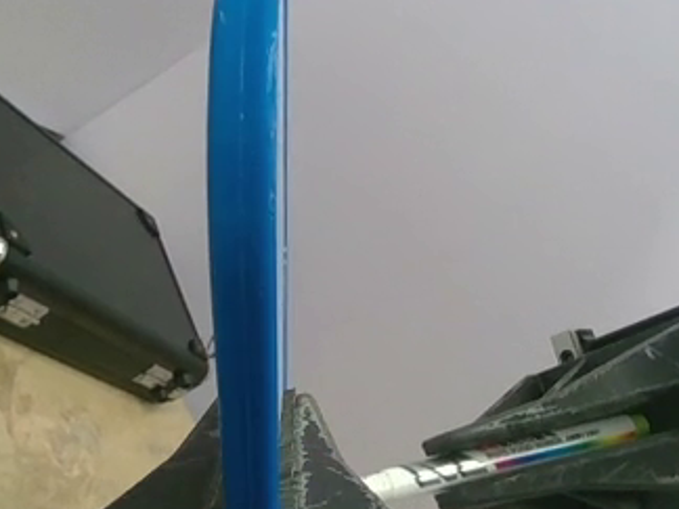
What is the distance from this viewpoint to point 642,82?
0.830 metres

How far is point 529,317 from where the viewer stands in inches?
31.70

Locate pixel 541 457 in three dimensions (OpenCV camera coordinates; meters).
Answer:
(0.061, 0.062, 0.248)

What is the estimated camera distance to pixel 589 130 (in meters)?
0.832

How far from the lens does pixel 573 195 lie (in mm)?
821

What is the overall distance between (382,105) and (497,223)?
0.180 m

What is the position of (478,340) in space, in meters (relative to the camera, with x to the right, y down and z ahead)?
(0.137, 0.085, 0.811)

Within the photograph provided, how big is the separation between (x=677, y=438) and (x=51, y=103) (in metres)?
0.797

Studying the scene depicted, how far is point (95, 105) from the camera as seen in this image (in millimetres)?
936

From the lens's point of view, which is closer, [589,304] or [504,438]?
[504,438]

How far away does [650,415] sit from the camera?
26.4 centimetres

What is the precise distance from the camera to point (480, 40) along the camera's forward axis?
878 mm

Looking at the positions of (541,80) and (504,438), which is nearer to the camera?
(504,438)

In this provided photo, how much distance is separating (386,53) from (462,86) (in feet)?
0.305

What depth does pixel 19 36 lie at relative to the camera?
30.58 inches

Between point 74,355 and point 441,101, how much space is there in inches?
18.36

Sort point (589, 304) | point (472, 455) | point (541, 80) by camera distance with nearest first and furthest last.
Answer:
point (472, 455) → point (589, 304) → point (541, 80)

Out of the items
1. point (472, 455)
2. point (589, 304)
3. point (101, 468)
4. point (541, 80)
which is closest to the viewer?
point (472, 455)

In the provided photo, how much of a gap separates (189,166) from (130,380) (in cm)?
31.9

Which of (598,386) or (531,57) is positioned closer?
(598,386)

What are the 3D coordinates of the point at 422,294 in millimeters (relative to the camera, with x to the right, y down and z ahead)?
(84, 41, 833)

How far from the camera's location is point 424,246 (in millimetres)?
844
